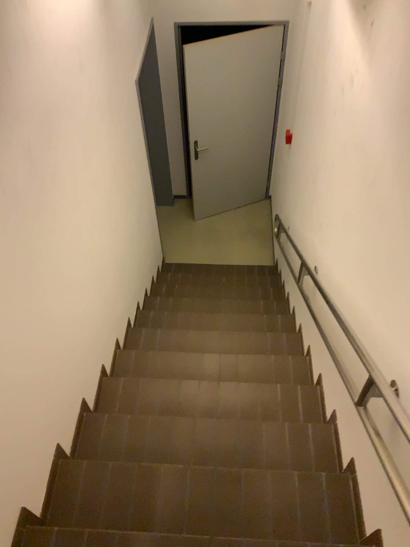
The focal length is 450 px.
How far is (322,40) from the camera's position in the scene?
2.50 meters

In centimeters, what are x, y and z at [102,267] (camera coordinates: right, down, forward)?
(-55, 0, 247)

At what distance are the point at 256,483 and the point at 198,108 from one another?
3352 mm

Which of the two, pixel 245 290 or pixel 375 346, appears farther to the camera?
pixel 245 290

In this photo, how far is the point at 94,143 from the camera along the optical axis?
7.44 ft

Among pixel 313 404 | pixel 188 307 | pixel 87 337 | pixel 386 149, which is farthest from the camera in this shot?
pixel 188 307

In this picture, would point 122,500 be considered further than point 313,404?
No

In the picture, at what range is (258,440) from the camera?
2.11 meters

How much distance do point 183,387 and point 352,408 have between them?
3.31ft

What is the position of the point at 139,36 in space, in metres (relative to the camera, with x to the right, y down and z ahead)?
(-0.50, -1.76, 3.45)

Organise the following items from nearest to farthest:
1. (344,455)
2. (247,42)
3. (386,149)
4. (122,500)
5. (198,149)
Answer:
(386,149) → (122,500) → (344,455) → (247,42) → (198,149)

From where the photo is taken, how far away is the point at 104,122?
8.09 feet

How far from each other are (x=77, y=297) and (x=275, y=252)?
2925 mm

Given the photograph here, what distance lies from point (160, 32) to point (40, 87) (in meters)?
2.69

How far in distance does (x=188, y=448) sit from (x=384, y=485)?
0.92m

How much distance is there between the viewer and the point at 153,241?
14.0 feet

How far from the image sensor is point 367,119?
1665 mm

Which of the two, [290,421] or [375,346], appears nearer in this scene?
[375,346]

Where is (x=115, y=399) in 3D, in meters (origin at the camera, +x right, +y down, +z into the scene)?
(-0.46, 0.69, 2.36)

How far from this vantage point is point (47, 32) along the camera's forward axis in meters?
1.68

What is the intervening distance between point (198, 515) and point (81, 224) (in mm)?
1310

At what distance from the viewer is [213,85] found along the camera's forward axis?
4.07m

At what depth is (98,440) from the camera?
6.73 feet
